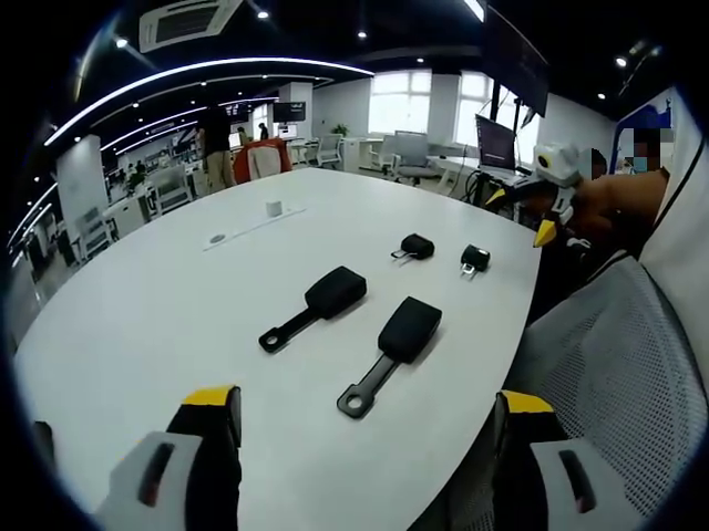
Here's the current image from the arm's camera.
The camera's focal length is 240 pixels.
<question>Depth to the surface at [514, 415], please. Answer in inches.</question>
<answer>The range from the camera to the surface at [514, 415] is 2.7 in.</answer>
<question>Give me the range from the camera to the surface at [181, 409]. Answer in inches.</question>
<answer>The surface at [181, 409] sits 2.5 in from the camera.</answer>
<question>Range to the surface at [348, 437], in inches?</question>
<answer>From the viewpoint of this photo, the surface at [348, 437] is 6.8 in away.</answer>
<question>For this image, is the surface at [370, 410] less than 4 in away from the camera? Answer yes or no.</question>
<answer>No</answer>
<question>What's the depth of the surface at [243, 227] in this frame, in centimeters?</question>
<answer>From the viewpoint of this photo, the surface at [243, 227] is 49.7 cm away.</answer>
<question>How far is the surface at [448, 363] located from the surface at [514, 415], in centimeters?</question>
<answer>The 3D distance between the surface at [448, 363] and the surface at [514, 415] comes to 17.9 cm.</answer>
